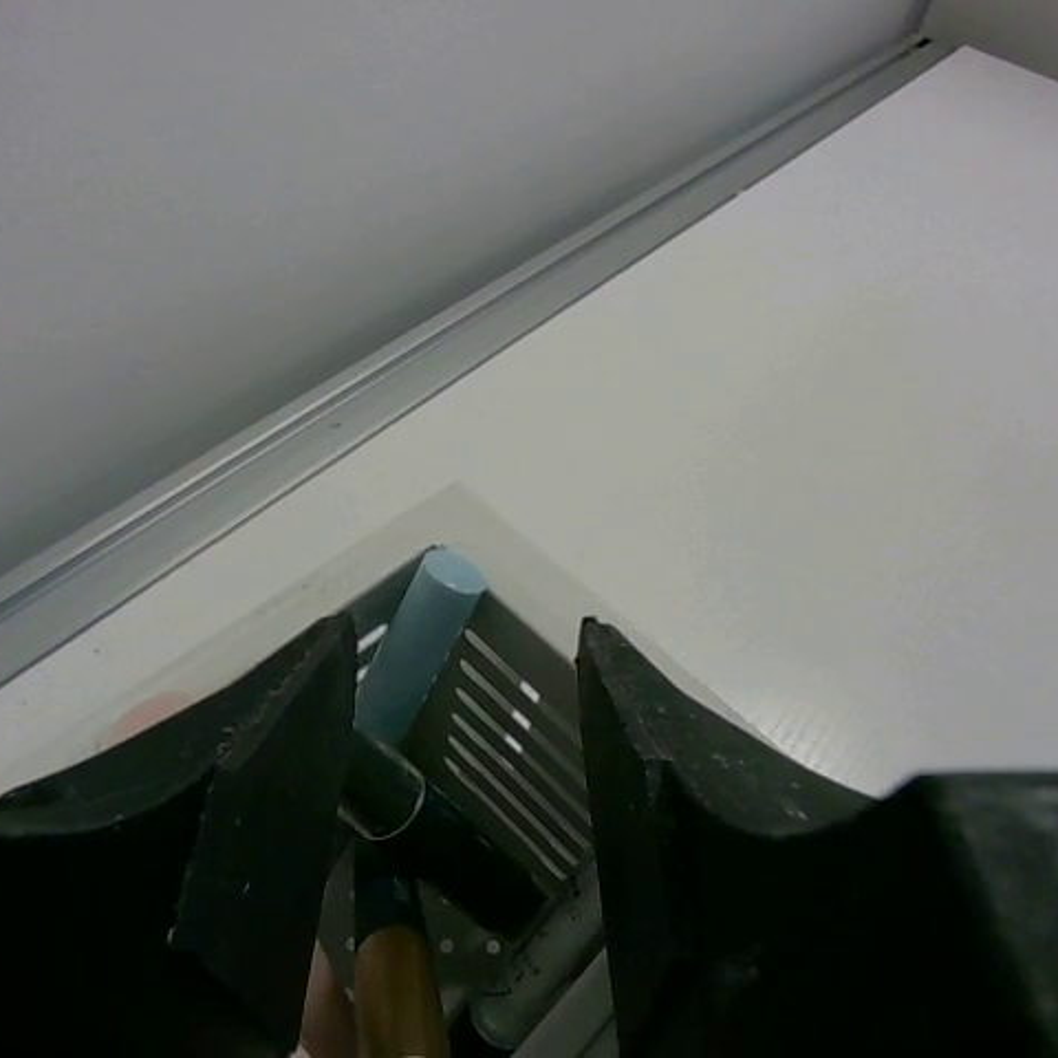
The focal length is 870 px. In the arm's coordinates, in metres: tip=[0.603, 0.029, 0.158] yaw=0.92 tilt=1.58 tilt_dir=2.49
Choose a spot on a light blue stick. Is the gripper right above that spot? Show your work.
Light blue stick: pixel (444, 594)
Where the gripper would land: (461, 764)
Gap right in the image ~ -0.004 m
Gap up in the image ~ 0.015 m
Image right, in the arm's axes = (cos(yaw), sin(yaw)) = (cos(0.92), sin(0.92)) = (0.606, 0.796)
Image up, in the arm's axes = (-sin(yaw), cos(yaw)) = (-0.796, 0.606)
Move = gap right * image right + gap up * image up = -0.004 * (0.606, 0.796) + 0.015 * (-0.796, 0.606) = (-0.014, 0.006) m
New position = tip + move = (0.603, 0.029) + (-0.014, 0.006) = (0.589, 0.035) m
Length of the move = sqrt((-0.014)**2 + 0.006**2) = 0.015 m
Lined up (within 0.02 m)? 0.015 < 0.02, so yes
